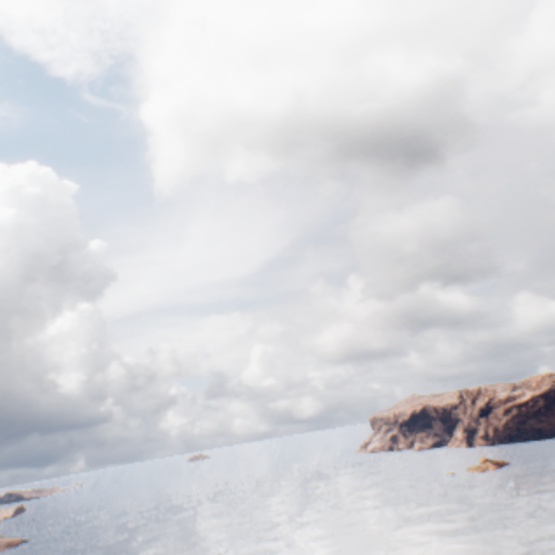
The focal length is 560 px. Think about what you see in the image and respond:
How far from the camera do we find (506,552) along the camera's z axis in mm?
68672

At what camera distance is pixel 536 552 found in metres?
67.0

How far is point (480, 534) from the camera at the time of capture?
77495mm

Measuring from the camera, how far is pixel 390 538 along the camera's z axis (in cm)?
8260

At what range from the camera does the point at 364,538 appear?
8501 cm

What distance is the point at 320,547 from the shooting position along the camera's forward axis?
275 feet
